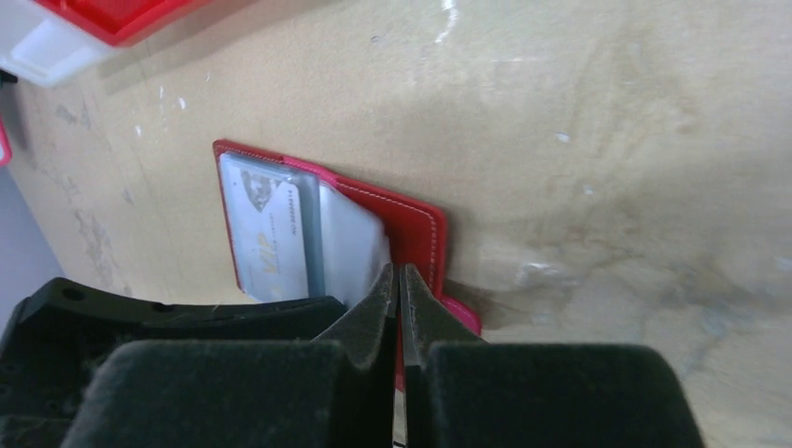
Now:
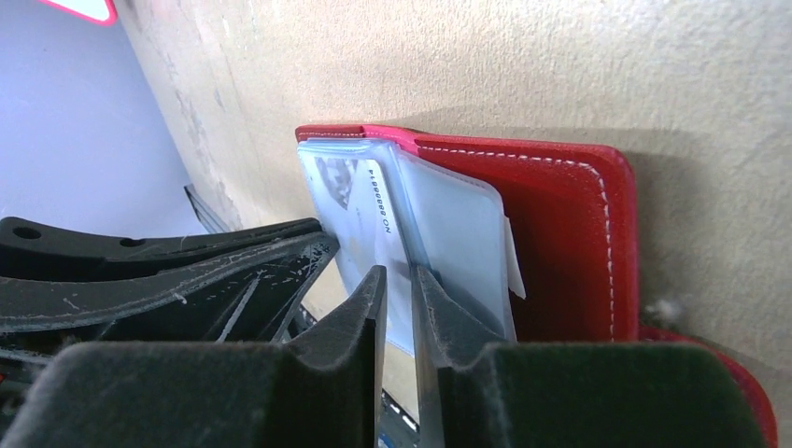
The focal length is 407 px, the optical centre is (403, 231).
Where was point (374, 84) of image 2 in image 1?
[257, 129]
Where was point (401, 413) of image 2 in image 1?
hidden
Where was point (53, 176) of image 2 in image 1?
out of view
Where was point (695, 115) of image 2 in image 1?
[395, 85]
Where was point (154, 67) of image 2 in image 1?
[47, 199]
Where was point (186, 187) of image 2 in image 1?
hidden
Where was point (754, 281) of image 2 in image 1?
[442, 148]
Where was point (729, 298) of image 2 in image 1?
[439, 161]
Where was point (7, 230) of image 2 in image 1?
moved
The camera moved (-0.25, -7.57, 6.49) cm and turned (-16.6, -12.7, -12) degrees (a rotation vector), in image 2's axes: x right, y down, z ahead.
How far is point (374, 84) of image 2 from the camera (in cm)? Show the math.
Match in image 1: (257, 129)
Lens distortion: small
Without the rotation = (257, 129) rotated by (16.6, 12.7, 12) degrees = (379, -23)
Shift in y = -23 - 84 = -107 px
Pixels from centre = -23 - 231 = -254 px
Depth = (focal length · move down - pixels from centre · move ahead) / shift = (407 · (-7.57) - (-254) · 6.49) / (-107) = (-3080.99 - (-1648.46)) / (-107) = -1432.53 / (-107) = 13.4 cm
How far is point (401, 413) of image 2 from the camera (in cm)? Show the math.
Match in image 1: hidden, so can't triangulate
Depth by eye ≈ 26.1 cm
